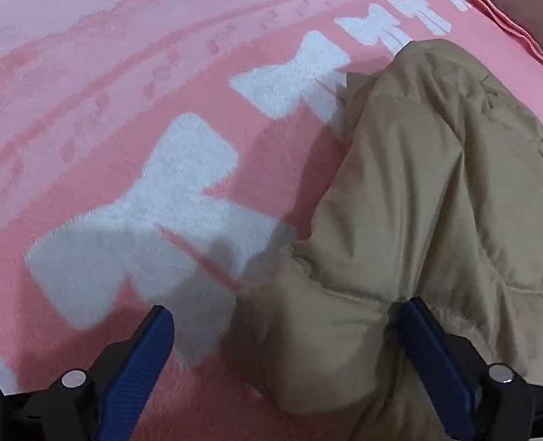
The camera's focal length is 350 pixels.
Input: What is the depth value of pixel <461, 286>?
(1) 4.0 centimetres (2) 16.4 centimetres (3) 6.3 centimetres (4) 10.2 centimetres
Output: (4)
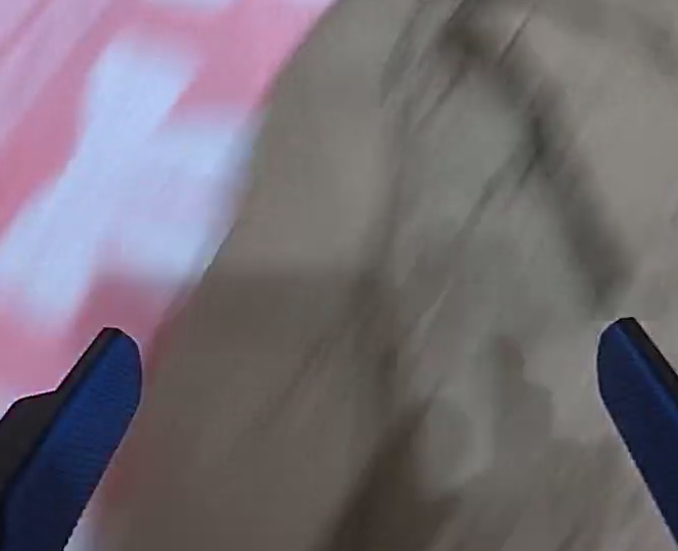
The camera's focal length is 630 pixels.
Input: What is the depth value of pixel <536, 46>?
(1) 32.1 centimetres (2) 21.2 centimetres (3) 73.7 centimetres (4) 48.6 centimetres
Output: (2)
